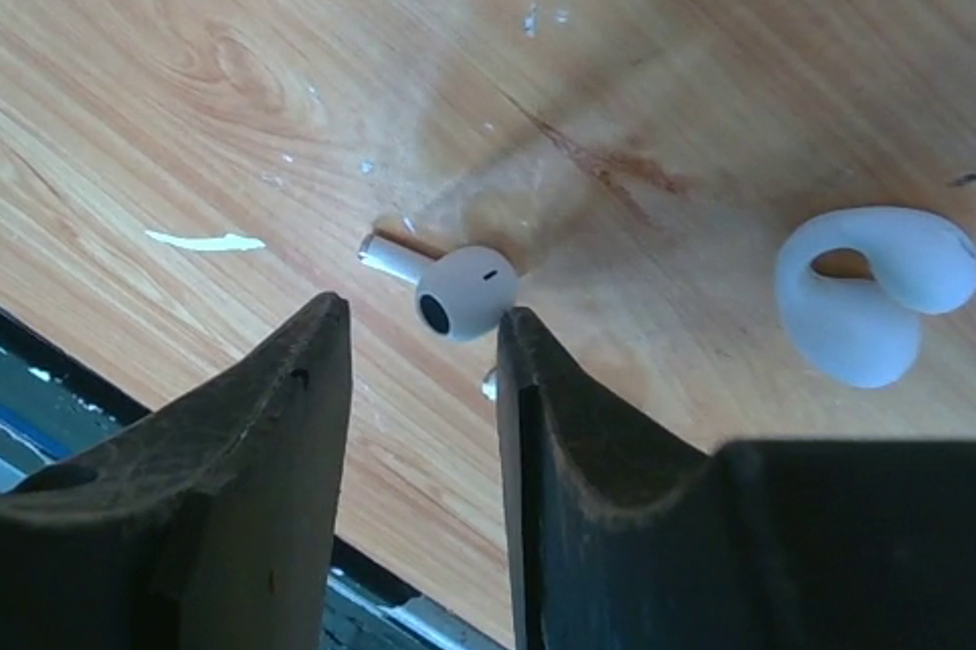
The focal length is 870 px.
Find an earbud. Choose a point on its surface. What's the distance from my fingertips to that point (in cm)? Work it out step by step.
Where the fingertips would meet: pixel (421, 312), depth ≈ 14.9 cm
Earbud: pixel (847, 317), depth ≈ 11.9 cm
Ahead = object depth - fingertip depth = 11.9 - 14.9 = -3.0 cm
Right of the fingertips ≈ 6.0 cm
Down from the fingertips ≈ -0.3 cm
Total distance = √(ahead² + right² + down²) = √((-3.0)² + 6.0² + (-0.3)²) = 6.7 cm
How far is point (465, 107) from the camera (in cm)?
13.3
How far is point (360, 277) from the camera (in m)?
0.177
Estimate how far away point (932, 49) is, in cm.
9.9
